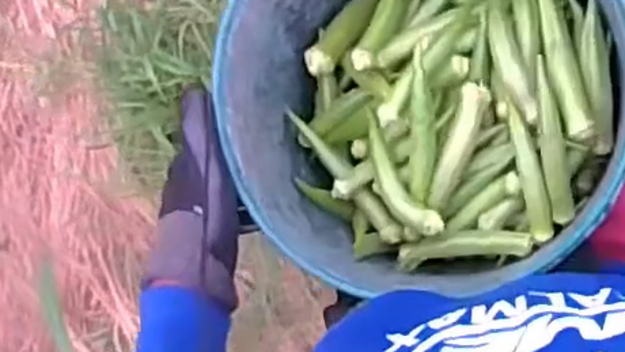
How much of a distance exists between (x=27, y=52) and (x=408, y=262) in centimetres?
114.8

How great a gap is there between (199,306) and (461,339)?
0.682 ft

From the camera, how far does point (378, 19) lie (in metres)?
0.665

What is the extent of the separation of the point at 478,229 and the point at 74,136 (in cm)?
108.8

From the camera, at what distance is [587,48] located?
593 mm

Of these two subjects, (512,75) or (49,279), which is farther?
(49,279)

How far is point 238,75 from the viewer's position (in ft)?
2.038

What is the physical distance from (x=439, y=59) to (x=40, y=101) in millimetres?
1143

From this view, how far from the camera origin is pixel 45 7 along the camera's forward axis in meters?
1.562

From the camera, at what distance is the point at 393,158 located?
642mm

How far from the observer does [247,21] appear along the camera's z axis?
61.3cm

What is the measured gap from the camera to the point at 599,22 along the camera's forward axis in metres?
0.590

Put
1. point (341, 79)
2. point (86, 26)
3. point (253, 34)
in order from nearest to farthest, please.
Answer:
point (253, 34) < point (341, 79) < point (86, 26)

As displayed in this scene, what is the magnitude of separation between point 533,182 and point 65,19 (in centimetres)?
114.0

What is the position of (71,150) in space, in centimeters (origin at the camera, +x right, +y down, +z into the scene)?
(-41.8, -4.2, 158.2)

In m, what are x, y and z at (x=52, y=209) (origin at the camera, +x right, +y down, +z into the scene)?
(-0.467, 0.066, 1.630)

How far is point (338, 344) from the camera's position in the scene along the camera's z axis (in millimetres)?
456

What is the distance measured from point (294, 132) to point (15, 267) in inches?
43.24

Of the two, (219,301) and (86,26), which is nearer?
(219,301)

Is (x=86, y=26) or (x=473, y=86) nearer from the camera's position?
(x=473, y=86)

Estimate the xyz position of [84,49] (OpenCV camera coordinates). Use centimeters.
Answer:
(-36.9, -20.6, 149.7)

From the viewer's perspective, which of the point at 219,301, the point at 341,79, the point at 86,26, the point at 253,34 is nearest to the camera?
the point at 219,301

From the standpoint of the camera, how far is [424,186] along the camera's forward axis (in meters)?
0.628
